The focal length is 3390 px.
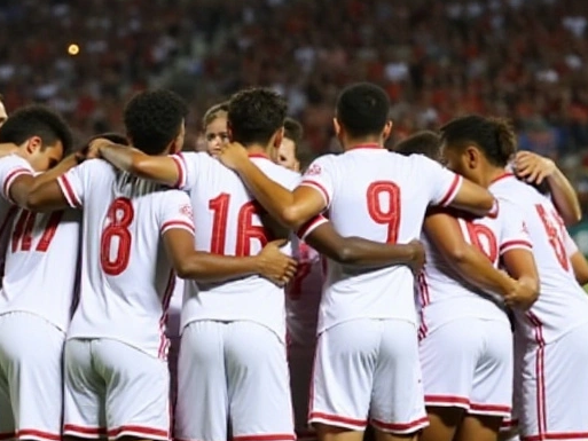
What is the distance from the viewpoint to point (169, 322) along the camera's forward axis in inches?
551

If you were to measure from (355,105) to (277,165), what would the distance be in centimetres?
45

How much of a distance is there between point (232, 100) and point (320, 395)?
4.17ft

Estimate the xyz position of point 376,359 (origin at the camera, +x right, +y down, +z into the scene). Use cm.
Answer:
(31, 53, 1289)

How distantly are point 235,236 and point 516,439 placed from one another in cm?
316

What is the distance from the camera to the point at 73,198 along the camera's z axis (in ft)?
42.9

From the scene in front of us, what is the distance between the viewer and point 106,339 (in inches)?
507

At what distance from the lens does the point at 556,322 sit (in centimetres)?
1410

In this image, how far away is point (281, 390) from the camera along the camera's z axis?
42.1 feet

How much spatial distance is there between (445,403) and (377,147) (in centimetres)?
104

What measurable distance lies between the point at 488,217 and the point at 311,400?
1257 millimetres

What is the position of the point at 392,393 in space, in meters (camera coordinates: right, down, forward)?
(0.38, 0.66, 12.92)

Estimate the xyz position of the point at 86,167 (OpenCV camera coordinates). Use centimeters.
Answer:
(-80, -20, 1315)

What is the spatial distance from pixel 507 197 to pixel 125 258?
1.88 metres

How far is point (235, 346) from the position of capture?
12713 mm

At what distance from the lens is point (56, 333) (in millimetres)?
13193

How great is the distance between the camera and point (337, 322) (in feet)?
42.5

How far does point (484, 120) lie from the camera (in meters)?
14.3
